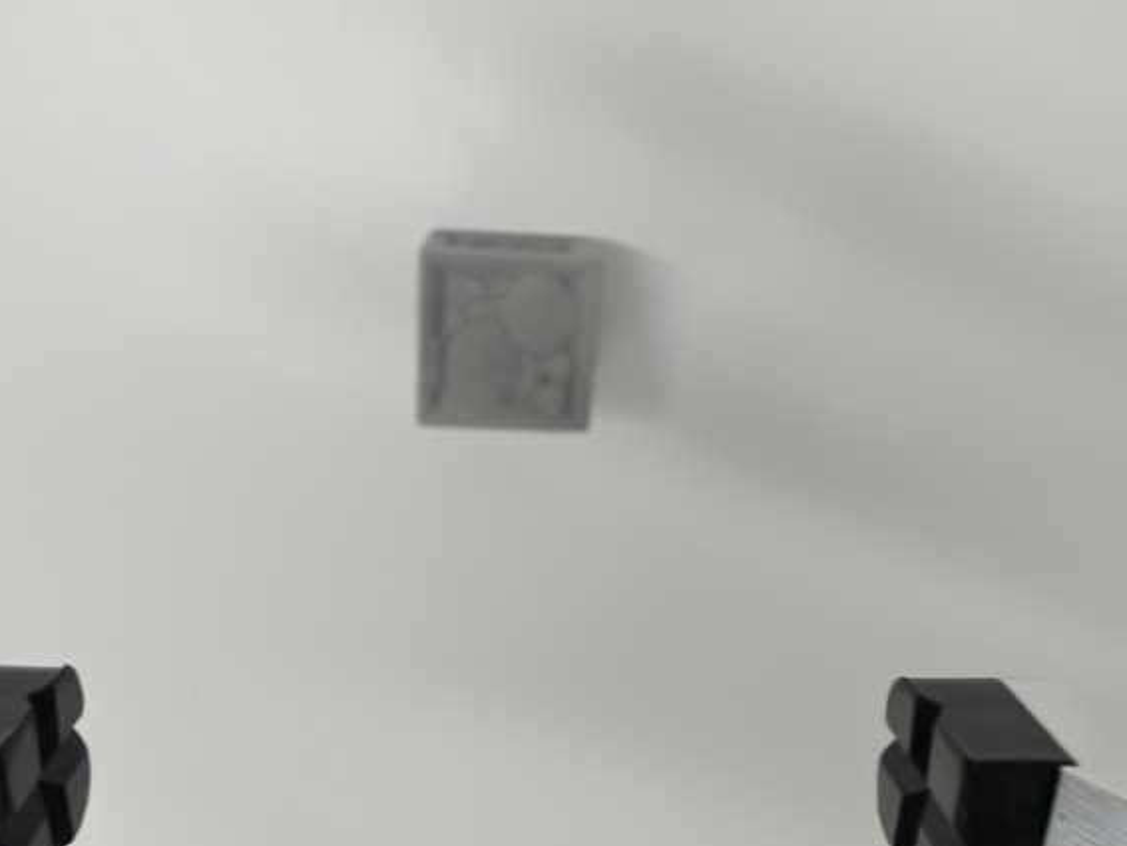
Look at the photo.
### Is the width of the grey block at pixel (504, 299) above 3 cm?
yes

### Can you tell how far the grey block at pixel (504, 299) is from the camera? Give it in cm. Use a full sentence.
In camera coordinates, the grey block at pixel (504, 299) has a depth of 30.0 cm.

